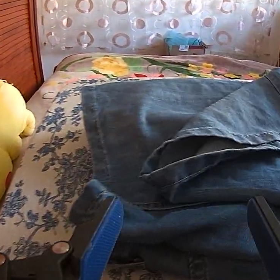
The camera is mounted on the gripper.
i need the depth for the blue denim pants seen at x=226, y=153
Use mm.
166 mm
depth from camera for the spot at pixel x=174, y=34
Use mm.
1941 mm
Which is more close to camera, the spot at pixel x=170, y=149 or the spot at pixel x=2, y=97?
the spot at pixel x=170, y=149
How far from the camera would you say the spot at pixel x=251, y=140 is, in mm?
180 mm
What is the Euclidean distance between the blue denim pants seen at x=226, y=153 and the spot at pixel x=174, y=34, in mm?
2026 mm
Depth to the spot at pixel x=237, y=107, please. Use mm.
223 mm
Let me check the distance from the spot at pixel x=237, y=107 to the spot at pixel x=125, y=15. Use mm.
1934 mm
